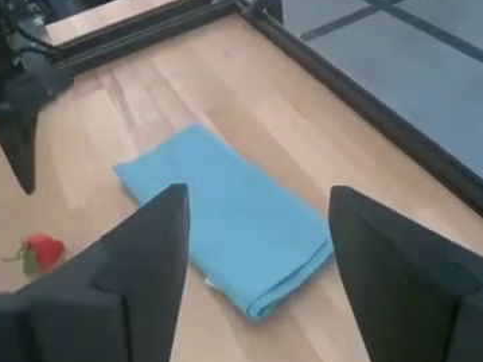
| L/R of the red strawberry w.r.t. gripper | left |
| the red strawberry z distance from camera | 41.6 centimeters |
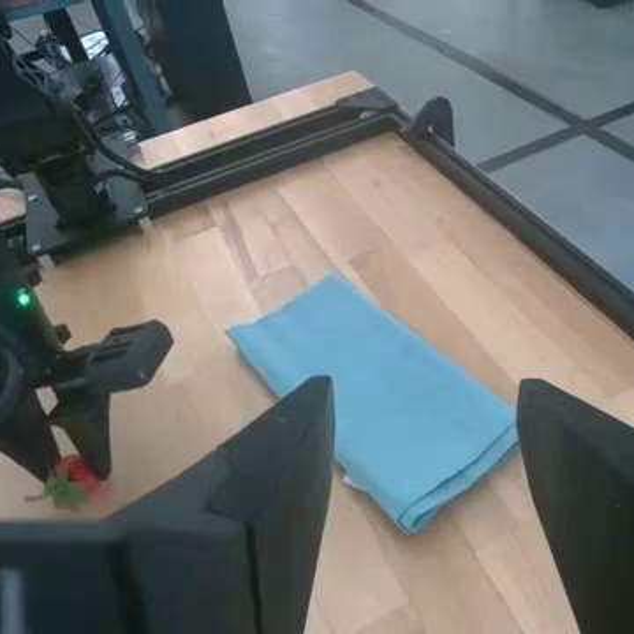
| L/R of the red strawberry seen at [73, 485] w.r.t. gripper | left |
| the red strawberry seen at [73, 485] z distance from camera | 39.3 centimeters |
